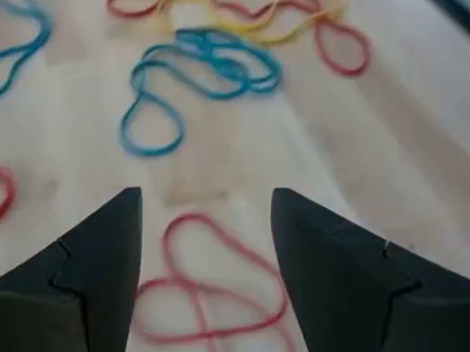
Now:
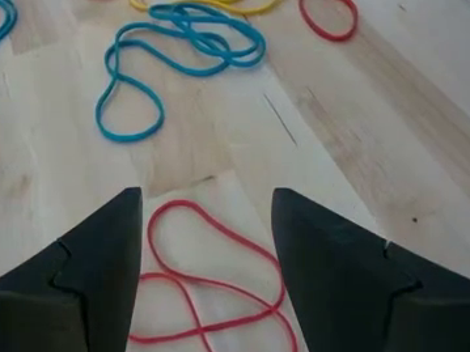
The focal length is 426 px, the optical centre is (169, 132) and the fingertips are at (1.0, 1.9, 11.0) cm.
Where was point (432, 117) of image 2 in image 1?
[433, 152]
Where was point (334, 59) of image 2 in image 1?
[344, 92]
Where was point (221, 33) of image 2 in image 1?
[241, 59]
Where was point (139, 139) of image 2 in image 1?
[159, 154]
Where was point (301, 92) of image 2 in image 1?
[311, 120]
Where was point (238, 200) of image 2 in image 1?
[248, 218]
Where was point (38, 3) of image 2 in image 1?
[71, 19]
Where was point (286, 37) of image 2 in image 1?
[301, 68]
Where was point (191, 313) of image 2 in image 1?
[199, 318]
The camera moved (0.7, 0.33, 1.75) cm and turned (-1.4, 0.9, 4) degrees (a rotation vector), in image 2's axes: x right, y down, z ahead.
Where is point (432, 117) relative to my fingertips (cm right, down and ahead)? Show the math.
Same point in image 1: (433, 152)
Lens distortion: small
Corrected for the turn = (433, 152) rotated by (1.4, -0.9, -4) degrees = (424, 123)
Disparity in x = 424 - 432 = -8 px, too small to triangulate
Estimated depth ≈ 21.3 cm
Right of the camera ≈ 13.3 cm
Down from the camera ≈ -0.8 cm
Offset = (right, down, depth) - fingertips = (13.3, -0.8, 21.3) - (1.0, 1.9, 11.0) = (12.3, -2.7, 10.3) cm
Between the fingers? no
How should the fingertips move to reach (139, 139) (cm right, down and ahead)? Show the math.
Same point in image 1: (159, 154)
Lens distortion: small
Corrected for the turn = (159, 154) rotated by (1.4, -0.9, -4) degrees = (154, 144)
Disparity in x = 154 - 139 = 15 px
Pixels from centre = 154 - 169 = -15 px
Depth = (focal length × move right - pixels from centre × move ahead) / disparity = (426 × 0.7 - (-15) × 1.75) / 15 = (298.2 - (-26.25)) / 15 = 324.45 / 15 = 21.6 cm
Right of the camera = (x - centre x) × depth / focal length = (139 - 169) × 21.6 / 426 = -1.5 cm
Down from the camera = (y - centre y) × depth / focal length = (139 - 132) × 21.6 / 426 = 0.4 cm
Offset = (right, down, depth) - fingertips = (-1.5, 0.4, 21.6) - (1.0, 1.9, 11.0) = (-2.5, -1.5, 10.6) cm
Between the fingers? no
